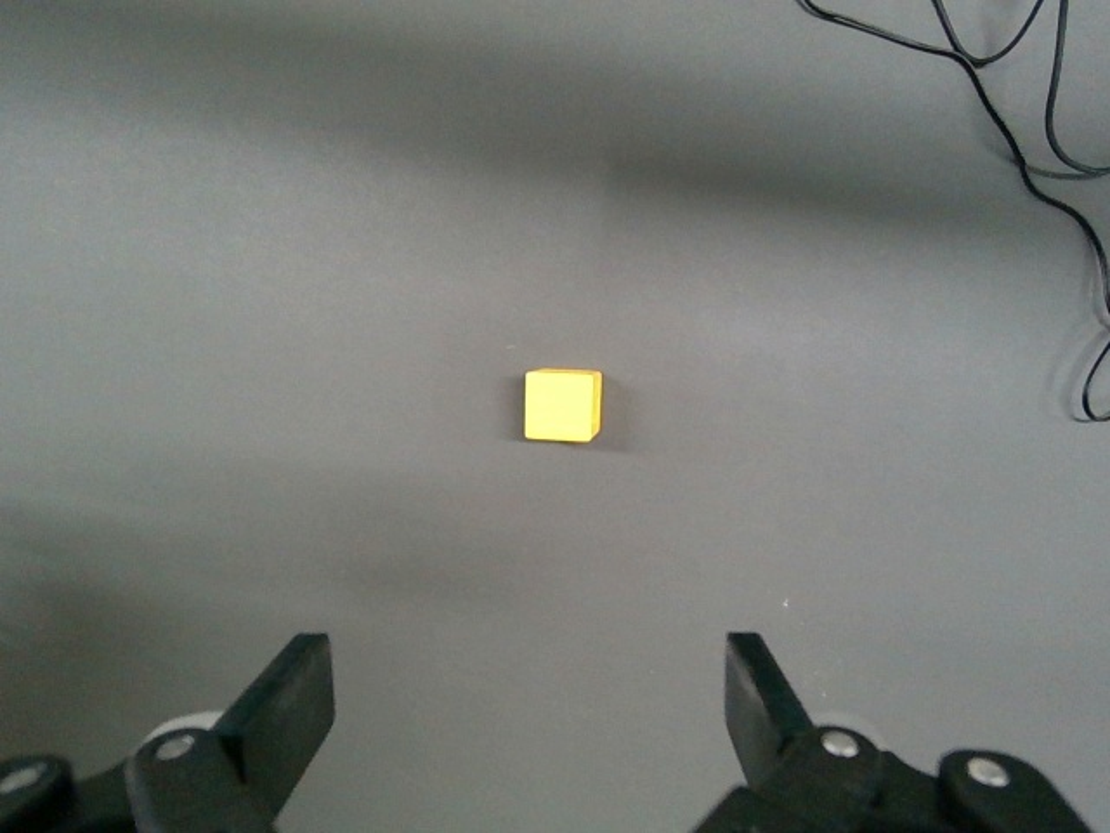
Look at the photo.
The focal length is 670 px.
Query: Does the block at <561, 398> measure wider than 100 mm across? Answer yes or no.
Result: No
